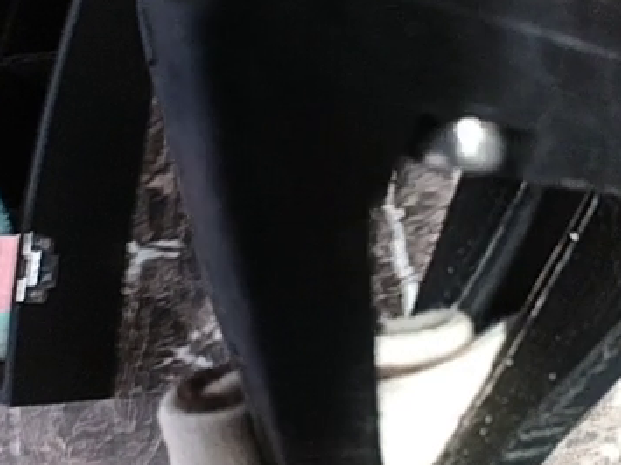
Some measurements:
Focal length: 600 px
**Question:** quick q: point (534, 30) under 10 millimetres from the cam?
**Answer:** no

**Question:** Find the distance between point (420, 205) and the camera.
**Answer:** Looking through the camera, point (420, 205) is about 263 millimetres away.

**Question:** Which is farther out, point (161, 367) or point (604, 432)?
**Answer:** Given point (161, 367) and point (604, 432), the farther one from the lens is point (161, 367).

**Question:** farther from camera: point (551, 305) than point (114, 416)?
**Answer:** no

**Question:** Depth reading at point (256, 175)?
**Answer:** The depth at point (256, 175) is 34 millimetres.

